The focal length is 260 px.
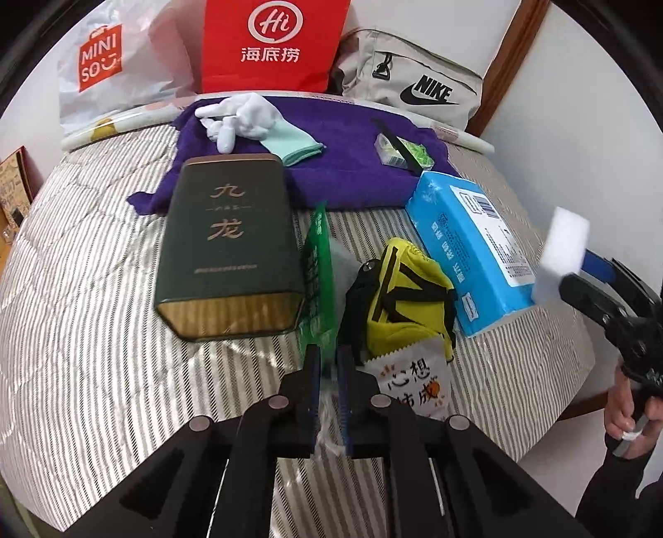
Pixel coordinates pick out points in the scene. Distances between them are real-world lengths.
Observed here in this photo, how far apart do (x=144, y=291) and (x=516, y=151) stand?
0.83 m

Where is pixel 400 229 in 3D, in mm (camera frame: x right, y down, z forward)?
(76, -60, 251)

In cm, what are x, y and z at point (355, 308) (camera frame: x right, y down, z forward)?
(1.9, 1.5, 17.7)

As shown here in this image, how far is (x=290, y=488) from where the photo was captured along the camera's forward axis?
0.12 m

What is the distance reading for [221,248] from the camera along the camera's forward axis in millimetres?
119

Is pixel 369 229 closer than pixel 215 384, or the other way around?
pixel 215 384

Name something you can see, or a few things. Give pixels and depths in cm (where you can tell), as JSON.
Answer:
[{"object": "green packet", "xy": [318, 265], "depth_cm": 14.6}, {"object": "striped bed", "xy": [83, 289]}]

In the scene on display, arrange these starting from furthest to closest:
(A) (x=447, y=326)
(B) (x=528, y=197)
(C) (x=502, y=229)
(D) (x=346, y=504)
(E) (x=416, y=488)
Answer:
(B) (x=528, y=197)
(C) (x=502, y=229)
(A) (x=447, y=326)
(D) (x=346, y=504)
(E) (x=416, y=488)

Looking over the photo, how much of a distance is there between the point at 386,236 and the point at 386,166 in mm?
121

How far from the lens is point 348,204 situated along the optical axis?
233 millimetres

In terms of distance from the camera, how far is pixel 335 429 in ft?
0.48

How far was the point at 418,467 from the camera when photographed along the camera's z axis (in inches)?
1.87

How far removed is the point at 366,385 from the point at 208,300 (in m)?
0.08

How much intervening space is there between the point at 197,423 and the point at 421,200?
250 millimetres

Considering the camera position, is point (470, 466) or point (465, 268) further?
point (465, 268)

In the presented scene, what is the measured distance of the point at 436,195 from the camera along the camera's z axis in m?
0.21

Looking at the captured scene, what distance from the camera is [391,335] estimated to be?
155 mm

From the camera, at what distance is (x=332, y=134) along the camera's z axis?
31.0 cm
